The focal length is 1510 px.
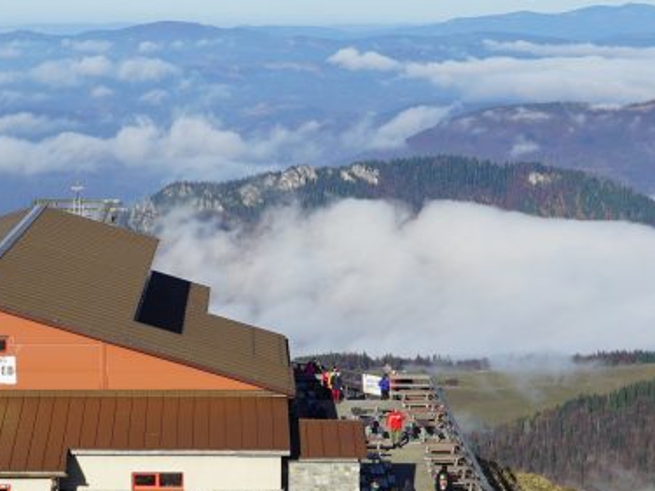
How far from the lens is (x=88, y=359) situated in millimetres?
45987

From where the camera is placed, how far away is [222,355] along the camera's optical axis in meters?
49.6

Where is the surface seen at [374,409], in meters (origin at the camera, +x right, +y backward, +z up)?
(1.82, -58.63, -6.34)

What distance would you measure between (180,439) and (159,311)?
11.7 meters

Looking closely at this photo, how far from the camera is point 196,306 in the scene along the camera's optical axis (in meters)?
58.0

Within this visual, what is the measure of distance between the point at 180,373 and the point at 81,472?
4839mm

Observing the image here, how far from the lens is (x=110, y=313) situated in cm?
4898

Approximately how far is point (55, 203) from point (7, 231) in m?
15.2

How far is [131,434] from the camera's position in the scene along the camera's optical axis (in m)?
44.1

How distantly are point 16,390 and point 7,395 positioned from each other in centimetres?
32

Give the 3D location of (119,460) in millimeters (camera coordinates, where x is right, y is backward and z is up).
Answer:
(-6052, -43697, -6278)

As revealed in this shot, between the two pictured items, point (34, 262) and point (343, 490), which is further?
point (34, 262)

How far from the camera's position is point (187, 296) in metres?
59.7

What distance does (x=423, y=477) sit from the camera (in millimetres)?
51578

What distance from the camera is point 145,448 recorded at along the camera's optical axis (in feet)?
143

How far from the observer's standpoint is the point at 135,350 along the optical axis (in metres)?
46.2

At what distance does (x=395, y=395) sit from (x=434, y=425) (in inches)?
123

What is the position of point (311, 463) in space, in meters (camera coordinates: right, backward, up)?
(-0.45, -44.66, -6.45)

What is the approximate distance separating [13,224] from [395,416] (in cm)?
1881
